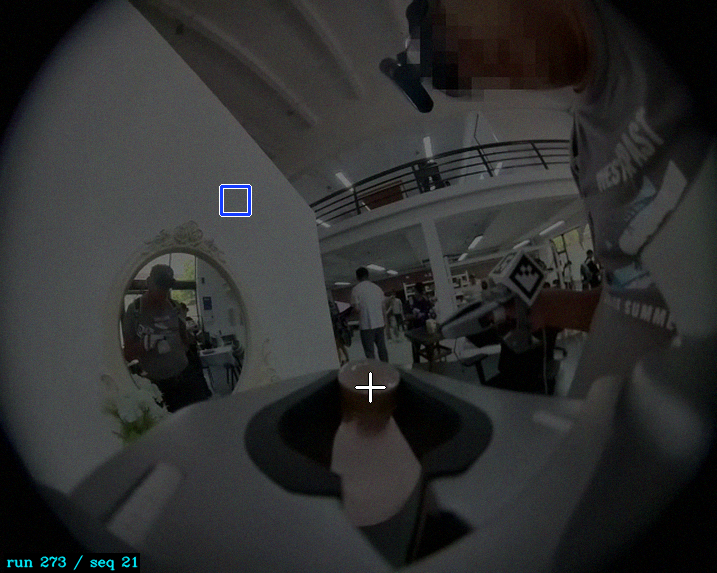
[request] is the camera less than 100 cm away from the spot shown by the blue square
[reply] Yes.
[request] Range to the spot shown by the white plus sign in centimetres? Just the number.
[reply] 9.0
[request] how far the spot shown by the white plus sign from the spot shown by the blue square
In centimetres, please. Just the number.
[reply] 92.9
